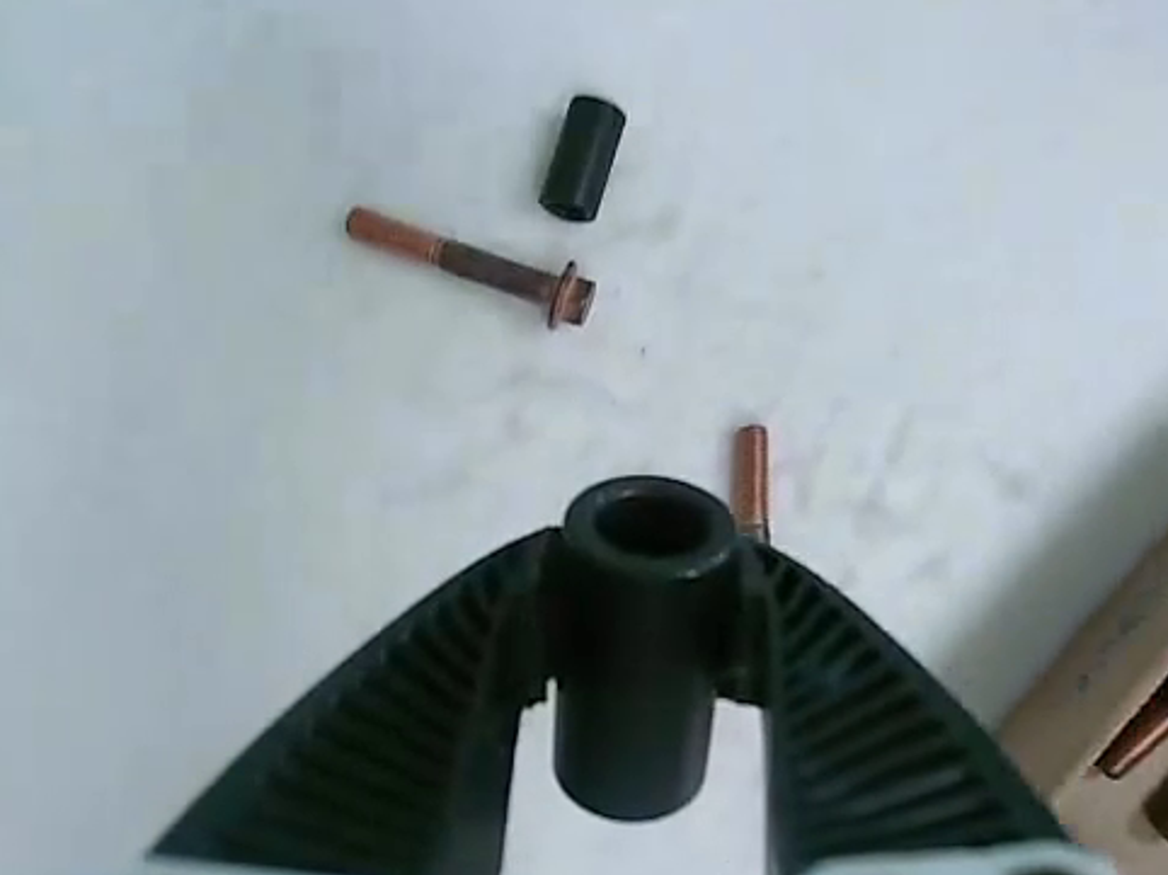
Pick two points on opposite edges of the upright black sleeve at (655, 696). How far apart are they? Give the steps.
True size ~ 4.1 cm
Edges: (655, 478), (655, 818)
Size in the image = 818 - 478 = 340 px
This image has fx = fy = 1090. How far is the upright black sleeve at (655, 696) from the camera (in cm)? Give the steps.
Distance = focal length * true size / size in the image = 1090 * 4.1 / 340 = 13.1 cm
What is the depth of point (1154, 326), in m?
0.350
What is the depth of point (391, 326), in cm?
32.1
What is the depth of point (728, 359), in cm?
33.1
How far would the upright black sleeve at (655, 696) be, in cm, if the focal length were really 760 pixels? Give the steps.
Distance = focal length * true size / size in the image = 760 * 4.1 / 340 = 9.2 cm
